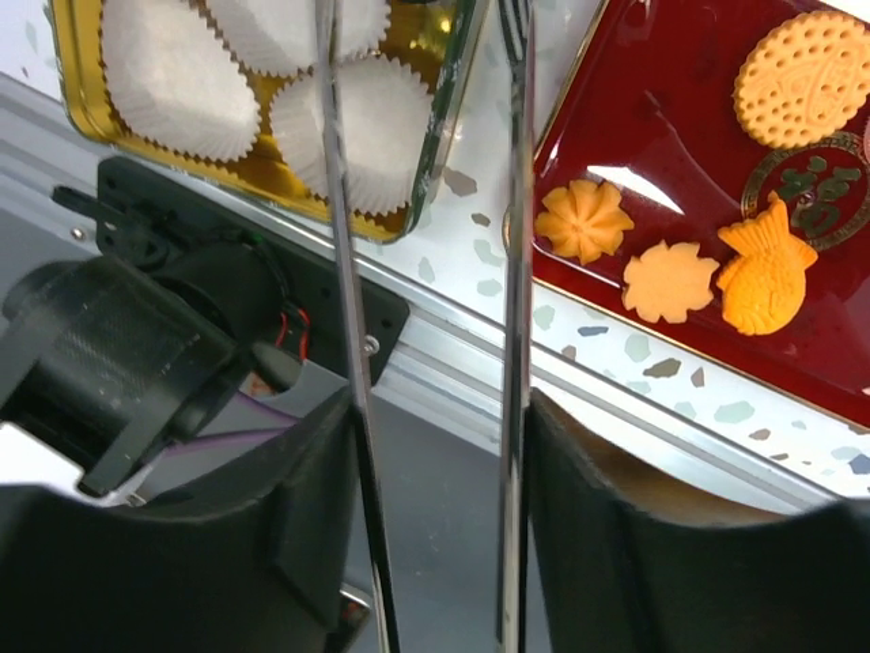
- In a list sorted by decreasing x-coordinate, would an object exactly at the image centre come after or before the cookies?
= after
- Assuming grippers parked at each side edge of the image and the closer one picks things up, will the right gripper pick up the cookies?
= yes
